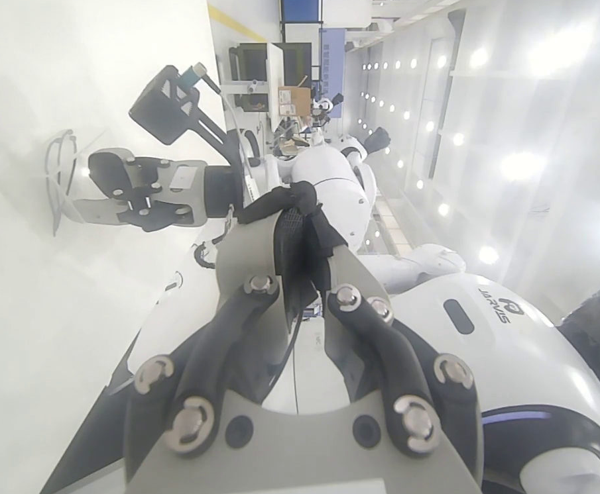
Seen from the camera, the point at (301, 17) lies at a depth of 511.6 cm.
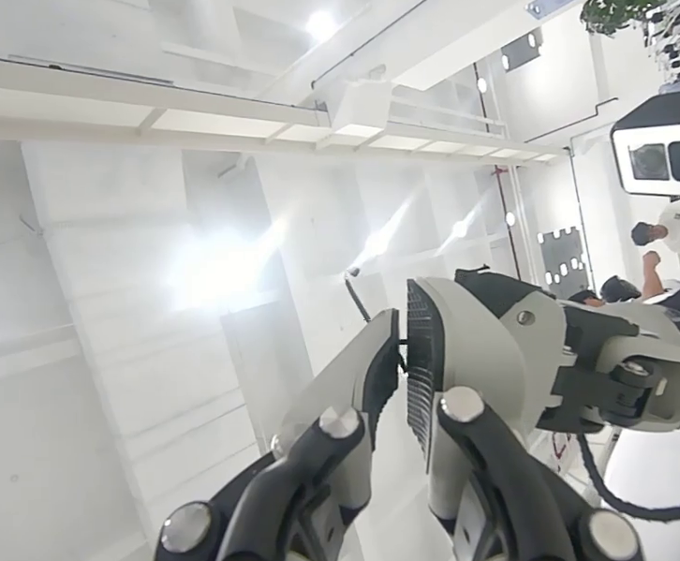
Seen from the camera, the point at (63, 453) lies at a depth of 406.3 cm.
